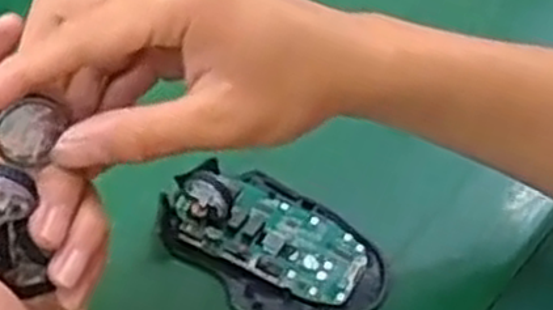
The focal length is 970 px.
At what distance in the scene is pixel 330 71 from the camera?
356mm

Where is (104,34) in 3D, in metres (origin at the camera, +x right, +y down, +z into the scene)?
(-0.058, -0.041, 0.330)

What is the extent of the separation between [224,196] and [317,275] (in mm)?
60

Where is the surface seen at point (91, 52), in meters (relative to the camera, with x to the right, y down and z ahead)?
(-0.063, -0.035, 0.331)

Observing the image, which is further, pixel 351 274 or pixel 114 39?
pixel 351 274

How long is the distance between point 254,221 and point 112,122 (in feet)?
0.52

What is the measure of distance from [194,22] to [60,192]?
76 mm

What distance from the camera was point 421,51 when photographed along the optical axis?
378 millimetres

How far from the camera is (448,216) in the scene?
1.636 feet

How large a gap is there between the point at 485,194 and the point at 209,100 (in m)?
0.21

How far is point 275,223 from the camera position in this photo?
0.49 meters

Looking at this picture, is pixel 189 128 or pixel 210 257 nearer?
pixel 189 128

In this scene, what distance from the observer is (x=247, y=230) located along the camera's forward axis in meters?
0.48

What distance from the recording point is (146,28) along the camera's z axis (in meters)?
0.33

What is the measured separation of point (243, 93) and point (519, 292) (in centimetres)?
22.3

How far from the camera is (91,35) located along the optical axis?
32.9 cm

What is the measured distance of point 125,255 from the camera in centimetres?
47.7

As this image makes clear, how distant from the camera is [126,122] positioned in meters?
0.34

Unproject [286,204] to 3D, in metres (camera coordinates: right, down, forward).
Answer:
(0.005, 0.025, 0.498)

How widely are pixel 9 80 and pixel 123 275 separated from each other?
0.17 metres
